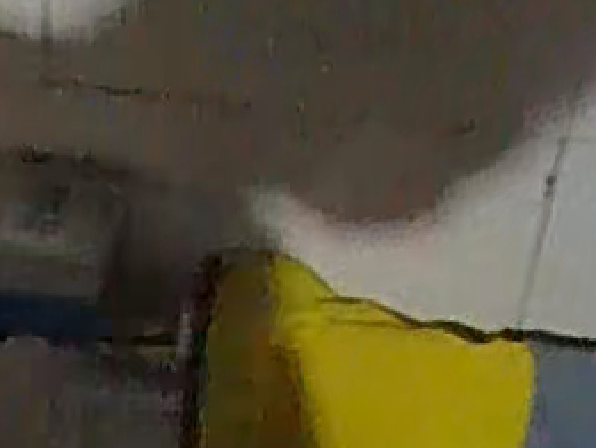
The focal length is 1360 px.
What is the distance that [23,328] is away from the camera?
2.728ft

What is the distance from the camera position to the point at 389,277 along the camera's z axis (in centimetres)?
82.1

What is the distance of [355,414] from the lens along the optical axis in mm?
839

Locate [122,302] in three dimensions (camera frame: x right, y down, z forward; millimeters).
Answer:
(-106, 48, 821)

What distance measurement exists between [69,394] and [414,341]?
22.2cm

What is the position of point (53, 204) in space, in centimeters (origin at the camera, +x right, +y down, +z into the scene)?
(-13.8, -1.1, 77.4)

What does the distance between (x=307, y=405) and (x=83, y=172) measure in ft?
0.667

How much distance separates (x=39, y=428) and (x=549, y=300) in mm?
334

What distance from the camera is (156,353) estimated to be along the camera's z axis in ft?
2.762

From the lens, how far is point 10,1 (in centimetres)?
74.6

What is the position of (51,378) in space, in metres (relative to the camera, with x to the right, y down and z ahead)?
(-0.155, 0.097, 0.854)

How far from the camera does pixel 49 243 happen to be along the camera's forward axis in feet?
2.591

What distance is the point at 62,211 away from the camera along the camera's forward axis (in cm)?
77.6

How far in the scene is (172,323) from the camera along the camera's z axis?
82.7 centimetres

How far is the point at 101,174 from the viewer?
77.1 cm
